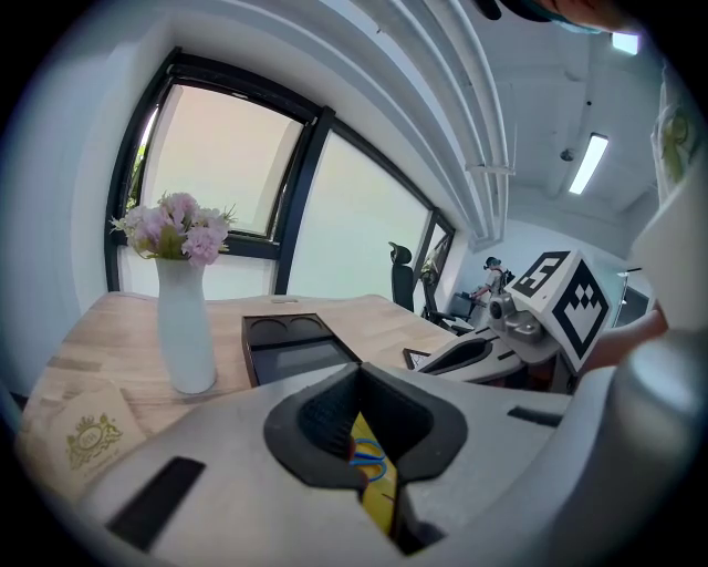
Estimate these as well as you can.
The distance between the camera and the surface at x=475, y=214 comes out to 2078 mm.
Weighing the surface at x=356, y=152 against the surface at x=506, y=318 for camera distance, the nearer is the surface at x=506, y=318.
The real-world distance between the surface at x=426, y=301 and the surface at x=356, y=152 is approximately 1398 mm.
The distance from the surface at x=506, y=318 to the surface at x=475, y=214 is 2753 mm.
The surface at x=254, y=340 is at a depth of 293 mm.
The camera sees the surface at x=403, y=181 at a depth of 1367 mm.
